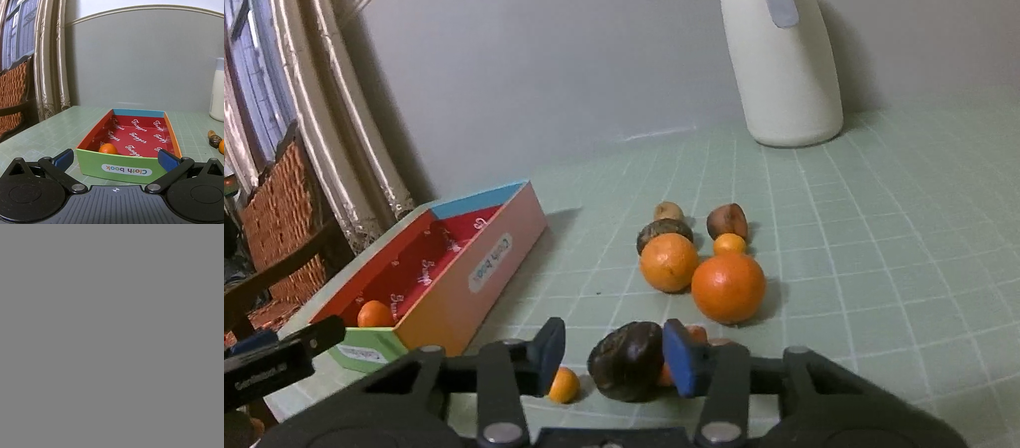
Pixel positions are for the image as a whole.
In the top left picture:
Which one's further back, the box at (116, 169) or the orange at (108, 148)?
the orange
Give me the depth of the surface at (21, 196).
4.1 centimeters
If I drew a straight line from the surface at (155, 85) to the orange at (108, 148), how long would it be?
46.1 centimeters
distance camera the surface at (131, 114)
39.9 centimeters
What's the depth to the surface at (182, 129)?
37.0 centimeters
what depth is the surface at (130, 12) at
52.7 centimeters
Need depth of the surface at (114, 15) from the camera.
56.1 centimeters
